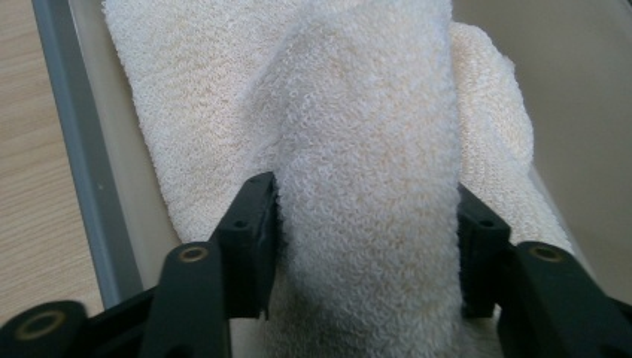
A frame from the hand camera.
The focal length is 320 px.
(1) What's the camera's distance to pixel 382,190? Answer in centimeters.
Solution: about 7.9 cm
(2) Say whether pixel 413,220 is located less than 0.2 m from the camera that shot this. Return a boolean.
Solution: true
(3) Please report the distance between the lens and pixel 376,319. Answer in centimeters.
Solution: about 7.6 cm
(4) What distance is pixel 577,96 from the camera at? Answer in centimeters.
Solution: about 14.9 cm
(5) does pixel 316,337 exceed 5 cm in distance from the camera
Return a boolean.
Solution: true
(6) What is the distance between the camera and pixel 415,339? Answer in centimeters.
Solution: about 7.4 cm
